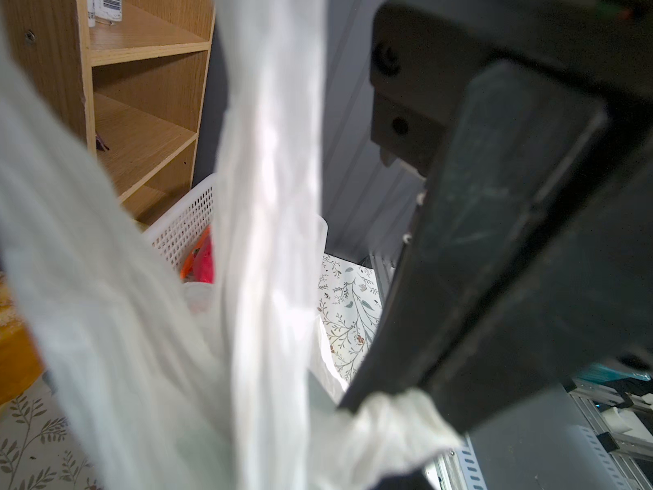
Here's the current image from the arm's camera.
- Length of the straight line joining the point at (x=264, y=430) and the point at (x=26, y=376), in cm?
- 38 cm
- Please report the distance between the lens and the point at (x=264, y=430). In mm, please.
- 69 mm
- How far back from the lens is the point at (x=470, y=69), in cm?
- 6 cm
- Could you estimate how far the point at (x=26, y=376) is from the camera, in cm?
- 27 cm
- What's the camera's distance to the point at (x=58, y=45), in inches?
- 8 in
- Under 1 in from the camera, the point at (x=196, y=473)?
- no
